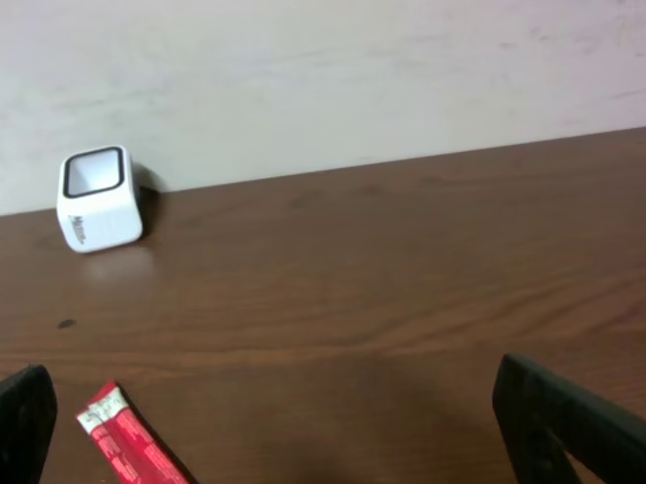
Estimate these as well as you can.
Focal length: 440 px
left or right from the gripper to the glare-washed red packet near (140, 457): left
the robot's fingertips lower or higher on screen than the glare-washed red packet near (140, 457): higher
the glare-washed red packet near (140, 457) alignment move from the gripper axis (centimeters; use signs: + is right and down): (-8, 15)
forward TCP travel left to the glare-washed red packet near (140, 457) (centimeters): 11
